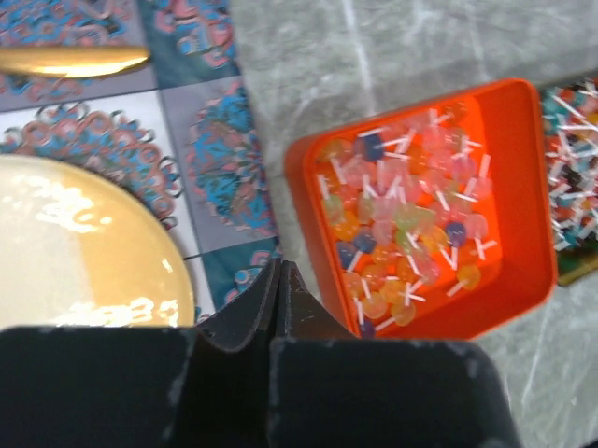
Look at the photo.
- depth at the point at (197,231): 10.2 in
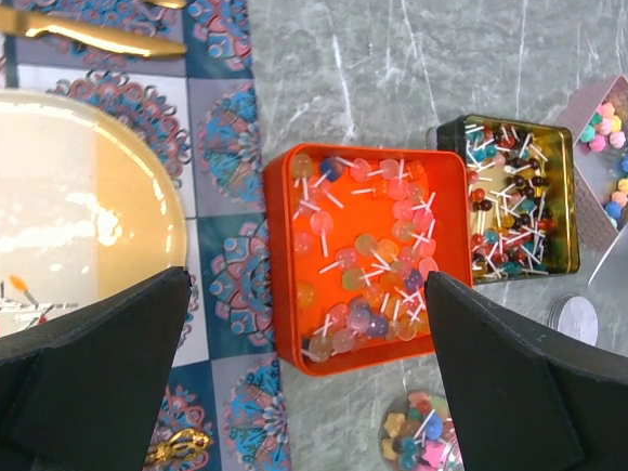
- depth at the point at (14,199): 11.4 in
